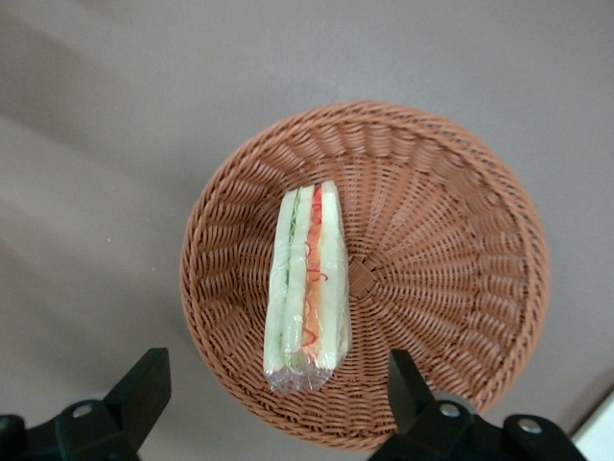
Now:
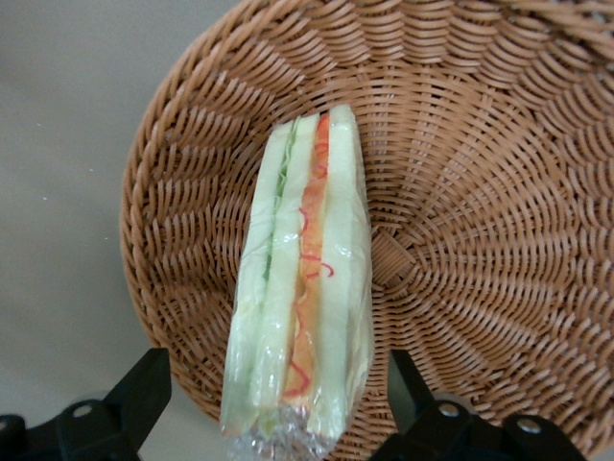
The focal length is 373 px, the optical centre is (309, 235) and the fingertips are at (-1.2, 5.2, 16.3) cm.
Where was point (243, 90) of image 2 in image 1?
[267, 170]
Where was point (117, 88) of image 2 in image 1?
[174, 164]
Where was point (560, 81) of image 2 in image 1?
[452, 170]
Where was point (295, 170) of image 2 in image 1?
[301, 219]
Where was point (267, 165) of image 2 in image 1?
[283, 217]
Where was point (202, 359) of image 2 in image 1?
[229, 354]
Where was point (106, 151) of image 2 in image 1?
[161, 206]
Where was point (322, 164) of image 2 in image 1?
[318, 216]
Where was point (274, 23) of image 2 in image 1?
[291, 136]
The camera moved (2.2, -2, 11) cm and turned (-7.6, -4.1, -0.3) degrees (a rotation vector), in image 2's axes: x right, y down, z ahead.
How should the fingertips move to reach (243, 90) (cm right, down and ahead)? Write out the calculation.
In image 1: (267, 170)
Lens distortion: small
With the camera's turn undone = (267, 170) rotated by (7.6, 4.1, 0.3) degrees = (293, 118)
Disparity in x = 293 - 243 = 50 px
Pixels from centre = 293 - 309 = -16 px
Depth = (focal length · move right - pixels from centre · move ahead) / disparity = (373 · 2.2 - (-16) · 11) / 50 = (820.6 - (-176)) / 50 = 996.6 / 50 = 19.9 cm
Right of the camera = (x - centre x) · depth / focal length = (243 - 309) · 19.9 / 373 = -3.5 cm
Down from the camera = (y - centre y) · depth / focal length = (90 - 235) · 19.9 / 373 = -7.7 cm
Offset = (right, down, depth) - fingertips = (-3.5, -7.7, 19.9) - (-1.2, 5.2, 16.3) = (-2.3, -12.9, 3.6) cm
Between the fingers? no
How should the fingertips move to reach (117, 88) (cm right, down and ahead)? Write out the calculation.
In image 1: (174, 164)
Lens distortion: small
With the camera's turn undone = (174, 164) rotated by (7.6, 4.1, 0.3) degrees = (200, 113)
Disparity in x = 200 - 117 = 83 px
Pixels from centre = 200 - 309 = -109 px
Depth = (focal length · move right - pixels from centre · move ahead) / disparity = (373 · 2.2 - (-109) · 11) / 83 = (820.6 - (-1199)) / 83 = 2019.6 / 83 = 24.3 cm
Right of the camera = (x - centre x) · depth / focal length = (117 - 309) · 24.3 / 373 = -12.5 cm
Down from the camera = (y - centre y) · depth / focal length = (88 - 235) · 24.3 / 373 = -9.6 cm
Offset = (right, down, depth) - fingertips = (-12.5, -9.6, 24.3) - (-1.2, 5.2, 16.3) = (-11.3, -14.8, 8.0) cm
Between the fingers? no
